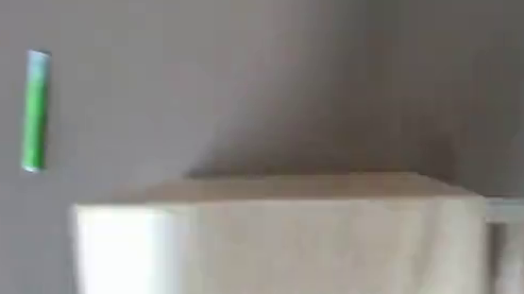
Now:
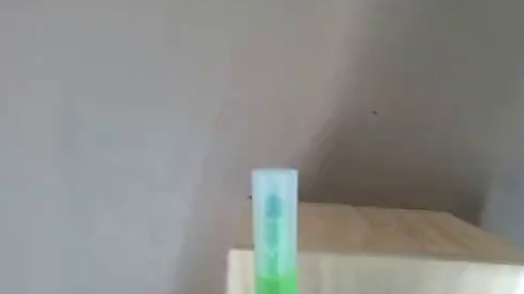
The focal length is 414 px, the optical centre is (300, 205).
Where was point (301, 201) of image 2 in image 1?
[237, 176]
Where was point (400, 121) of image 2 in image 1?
[335, 73]
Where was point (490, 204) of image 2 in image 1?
[458, 155]
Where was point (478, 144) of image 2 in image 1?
[432, 87]
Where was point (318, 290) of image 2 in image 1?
[188, 251]
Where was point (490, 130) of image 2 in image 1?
[443, 68]
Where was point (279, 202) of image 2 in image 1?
moved
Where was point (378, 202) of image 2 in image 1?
[325, 168]
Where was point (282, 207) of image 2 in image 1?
moved
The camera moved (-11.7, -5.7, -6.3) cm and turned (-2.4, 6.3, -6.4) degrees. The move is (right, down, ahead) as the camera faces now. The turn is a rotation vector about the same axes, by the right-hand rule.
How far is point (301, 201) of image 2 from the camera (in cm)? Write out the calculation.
Match in image 1: (237, 176)
Lens distortion: small
Without the rotation = (237, 176) rotated by (2.4, -6.3, 6.4) degrees = (194, 148)
Shift in x = 194 - 301 = -107 px
Pixels from centre = 194 - 300 = -106 px
Depth = (focal length · move right - pixels from centre · move ahead) / shift = (414 · (-11.7) - (-106) · (-6.3)) / (-107) = (-4843.8 - 667.8) / (-107) = -5511.6 / (-107) = 51.5 cm
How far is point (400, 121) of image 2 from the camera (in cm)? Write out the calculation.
Match in image 1: (335, 73)
Lens distortion: small
Without the rotation = (335, 73) rotated by (2.4, -6.3, 6.4) degrees = (305, 57)
Shift in x = 305 - 400 = -95 px
Pixels from centre = 305 - 300 = 5 px
Depth = (focal length · move right - pixels from centre · move ahead) / shift = (414 · (-11.7) - 5 · (-6.3)) / (-95) = (-4843.8 - (-31.5)) / (-95) = -4812.3 / (-95) = 50.7 cm
